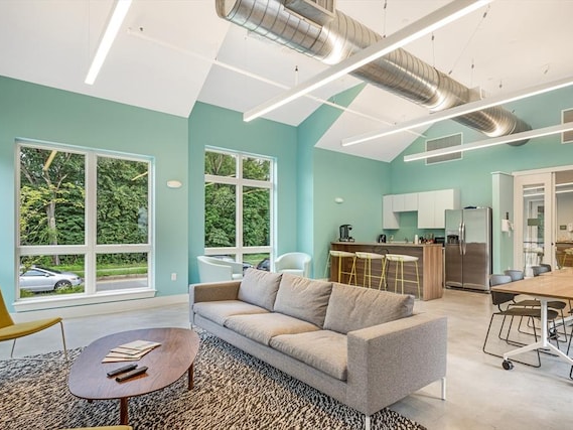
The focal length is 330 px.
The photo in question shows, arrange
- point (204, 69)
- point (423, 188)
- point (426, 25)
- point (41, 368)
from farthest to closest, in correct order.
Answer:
point (423, 188) → point (204, 69) → point (41, 368) → point (426, 25)

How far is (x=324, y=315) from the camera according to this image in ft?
9.78

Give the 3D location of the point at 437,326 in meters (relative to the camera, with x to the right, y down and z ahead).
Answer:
(1.08, 0.80, 2.33)

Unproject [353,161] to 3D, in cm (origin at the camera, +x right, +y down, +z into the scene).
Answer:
(164, -129, 797)

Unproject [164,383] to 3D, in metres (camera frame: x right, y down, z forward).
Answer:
(-0.71, 0.98, 1.96)

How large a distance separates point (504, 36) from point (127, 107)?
5.62 m

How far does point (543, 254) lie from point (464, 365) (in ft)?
15.5

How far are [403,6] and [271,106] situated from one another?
6.63ft

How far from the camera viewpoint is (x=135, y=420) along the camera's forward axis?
7.16ft

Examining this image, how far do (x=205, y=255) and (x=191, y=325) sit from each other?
2.45m

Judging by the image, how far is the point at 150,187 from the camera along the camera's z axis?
5560 mm

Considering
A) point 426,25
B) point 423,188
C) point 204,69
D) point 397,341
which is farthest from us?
point 423,188

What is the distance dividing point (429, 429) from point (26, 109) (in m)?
5.71

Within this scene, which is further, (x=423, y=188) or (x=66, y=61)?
(x=423, y=188)

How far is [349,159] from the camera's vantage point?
787 cm

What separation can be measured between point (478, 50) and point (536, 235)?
3.81 metres

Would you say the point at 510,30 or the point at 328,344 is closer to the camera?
the point at 328,344

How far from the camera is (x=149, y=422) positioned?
2161 millimetres

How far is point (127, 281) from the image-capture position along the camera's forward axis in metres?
5.31

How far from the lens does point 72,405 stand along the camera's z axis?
2394mm

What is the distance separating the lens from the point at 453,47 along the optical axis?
4.91 metres

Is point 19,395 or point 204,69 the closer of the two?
point 19,395

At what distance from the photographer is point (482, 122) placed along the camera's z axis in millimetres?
5362
